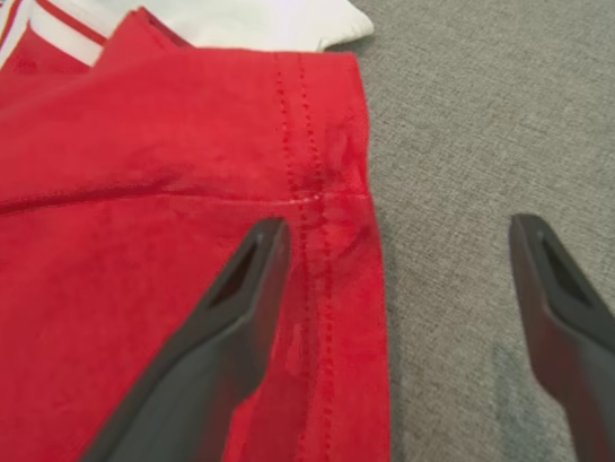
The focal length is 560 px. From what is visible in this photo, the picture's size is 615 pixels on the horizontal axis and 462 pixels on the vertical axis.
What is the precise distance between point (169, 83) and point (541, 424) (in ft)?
0.439

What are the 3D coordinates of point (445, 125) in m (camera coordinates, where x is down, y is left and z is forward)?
(-0.036, -0.047, 0.183)

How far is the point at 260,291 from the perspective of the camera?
0.310ft

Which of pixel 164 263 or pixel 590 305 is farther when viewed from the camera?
pixel 164 263

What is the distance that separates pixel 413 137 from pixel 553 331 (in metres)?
0.109

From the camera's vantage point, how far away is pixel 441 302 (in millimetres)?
152

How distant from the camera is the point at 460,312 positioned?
0.493 feet

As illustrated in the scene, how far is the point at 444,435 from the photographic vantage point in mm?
136

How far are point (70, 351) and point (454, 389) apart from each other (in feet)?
0.322

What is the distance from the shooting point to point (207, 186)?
0.524 feet

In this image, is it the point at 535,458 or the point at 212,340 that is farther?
the point at 535,458

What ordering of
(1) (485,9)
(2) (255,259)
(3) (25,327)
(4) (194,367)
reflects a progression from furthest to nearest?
(1) (485,9)
(3) (25,327)
(2) (255,259)
(4) (194,367)

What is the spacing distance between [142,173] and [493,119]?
0.114 m

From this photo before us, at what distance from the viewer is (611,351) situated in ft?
0.245

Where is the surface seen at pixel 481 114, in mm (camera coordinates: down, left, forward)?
(-40, -60, 184)

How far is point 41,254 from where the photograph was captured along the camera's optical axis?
162 mm

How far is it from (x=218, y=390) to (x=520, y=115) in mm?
146

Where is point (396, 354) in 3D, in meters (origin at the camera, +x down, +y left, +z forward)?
(0.032, -0.024, 0.147)

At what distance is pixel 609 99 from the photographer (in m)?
0.182

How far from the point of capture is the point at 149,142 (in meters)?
0.158

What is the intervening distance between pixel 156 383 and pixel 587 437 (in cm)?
5.8

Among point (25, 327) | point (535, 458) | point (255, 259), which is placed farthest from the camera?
point (25, 327)

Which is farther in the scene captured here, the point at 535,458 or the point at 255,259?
the point at 535,458
